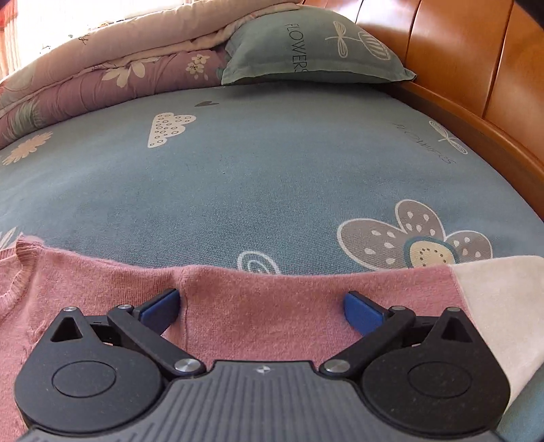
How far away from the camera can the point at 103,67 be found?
0.44 m

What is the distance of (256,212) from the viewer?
0.656 feet

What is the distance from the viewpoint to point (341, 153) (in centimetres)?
27.4

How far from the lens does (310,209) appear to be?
20.5cm

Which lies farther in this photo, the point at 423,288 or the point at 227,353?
the point at 423,288

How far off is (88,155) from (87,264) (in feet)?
0.72

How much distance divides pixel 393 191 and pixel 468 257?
10.1 cm

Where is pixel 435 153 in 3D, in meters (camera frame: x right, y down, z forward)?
(0.257, -0.120, 0.302)

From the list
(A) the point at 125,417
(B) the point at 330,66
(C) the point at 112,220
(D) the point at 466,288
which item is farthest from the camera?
(B) the point at 330,66

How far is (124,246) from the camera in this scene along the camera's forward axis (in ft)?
0.56

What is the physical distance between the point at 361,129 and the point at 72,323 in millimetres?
384

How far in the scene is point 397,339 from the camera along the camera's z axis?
2.68 inches

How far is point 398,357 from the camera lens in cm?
5.4

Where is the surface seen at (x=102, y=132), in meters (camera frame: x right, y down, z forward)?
(-0.270, -0.169, 0.340)

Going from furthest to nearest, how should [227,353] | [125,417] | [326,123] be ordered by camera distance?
1. [326,123]
2. [227,353]
3. [125,417]

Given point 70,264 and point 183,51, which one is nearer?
point 70,264

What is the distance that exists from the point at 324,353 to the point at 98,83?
68.6 centimetres

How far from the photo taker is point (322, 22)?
40.1cm

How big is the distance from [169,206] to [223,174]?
0.06 metres

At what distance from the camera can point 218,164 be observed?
24.9cm

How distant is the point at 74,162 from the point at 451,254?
0.45m

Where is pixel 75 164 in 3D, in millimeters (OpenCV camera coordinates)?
(-258, -94, 267)

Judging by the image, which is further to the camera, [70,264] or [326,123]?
[326,123]
